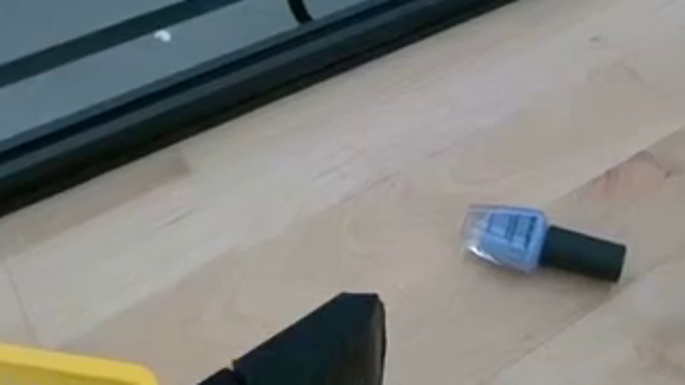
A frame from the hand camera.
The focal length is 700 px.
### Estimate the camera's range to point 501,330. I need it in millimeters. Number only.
249

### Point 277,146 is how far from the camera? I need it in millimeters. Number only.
310

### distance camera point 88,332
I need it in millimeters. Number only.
267

